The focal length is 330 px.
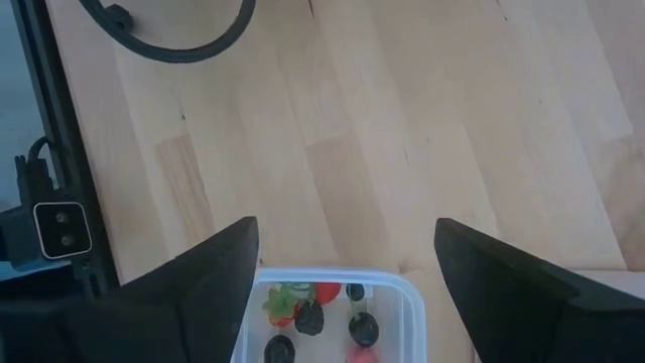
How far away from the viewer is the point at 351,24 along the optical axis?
0.964ft

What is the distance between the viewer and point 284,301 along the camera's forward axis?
0.863 feet

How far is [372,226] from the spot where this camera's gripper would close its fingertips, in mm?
176

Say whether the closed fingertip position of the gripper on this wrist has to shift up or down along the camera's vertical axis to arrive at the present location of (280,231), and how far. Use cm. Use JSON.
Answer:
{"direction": "down", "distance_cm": 2.5}

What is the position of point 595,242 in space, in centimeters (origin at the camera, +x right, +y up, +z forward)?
(23.5, -5.3, 27.7)

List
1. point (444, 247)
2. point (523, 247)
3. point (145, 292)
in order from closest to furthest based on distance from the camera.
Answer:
point (145, 292) < point (444, 247) < point (523, 247)

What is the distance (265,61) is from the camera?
0.959 feet

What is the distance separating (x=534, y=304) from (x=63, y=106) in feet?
1.204

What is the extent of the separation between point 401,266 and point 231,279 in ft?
0.731

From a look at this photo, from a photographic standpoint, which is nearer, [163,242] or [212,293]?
[212,293]

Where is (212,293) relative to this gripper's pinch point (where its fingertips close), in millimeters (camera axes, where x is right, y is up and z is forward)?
(-34, -6, -39)

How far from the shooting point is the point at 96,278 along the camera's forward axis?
27.5 cm

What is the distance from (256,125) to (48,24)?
0.715 feet

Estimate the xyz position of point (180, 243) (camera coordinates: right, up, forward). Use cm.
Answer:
(-12.3, -5.4, 28.2)

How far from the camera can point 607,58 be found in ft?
0.948

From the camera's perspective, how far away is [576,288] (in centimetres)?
6.1

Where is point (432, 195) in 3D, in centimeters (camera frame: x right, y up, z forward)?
(9.6, -1.2, 28.2)

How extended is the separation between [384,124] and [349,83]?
48 millimetres

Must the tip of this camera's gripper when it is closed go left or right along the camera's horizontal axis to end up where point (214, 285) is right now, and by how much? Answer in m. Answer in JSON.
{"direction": "left", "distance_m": 0.034}

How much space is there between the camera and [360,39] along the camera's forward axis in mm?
293

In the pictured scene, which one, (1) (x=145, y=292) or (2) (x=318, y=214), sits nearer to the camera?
(1) (x=145, y=292)

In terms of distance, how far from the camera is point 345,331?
272 millimetres

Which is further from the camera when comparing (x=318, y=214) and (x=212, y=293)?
(x=318, y=214)

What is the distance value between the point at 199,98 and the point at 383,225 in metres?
0.198

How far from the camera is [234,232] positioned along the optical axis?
3.54 inches

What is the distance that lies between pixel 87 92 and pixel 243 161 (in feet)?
0.519

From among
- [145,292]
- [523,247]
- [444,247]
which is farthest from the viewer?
[523,247]
